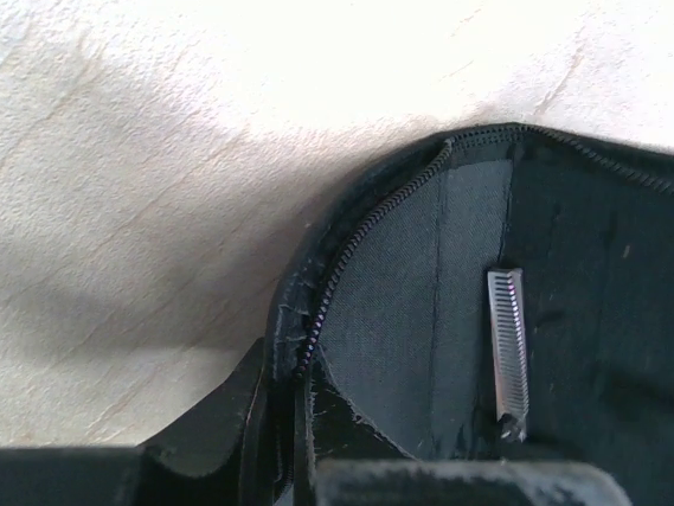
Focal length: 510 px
point (520, 327) minus point (408, 72) depth (inches)	2
true distance point (640, 293) to point (519, 318) (inches)	2
farther target (point (640, 293), point (435, 102))	point (640, 293)
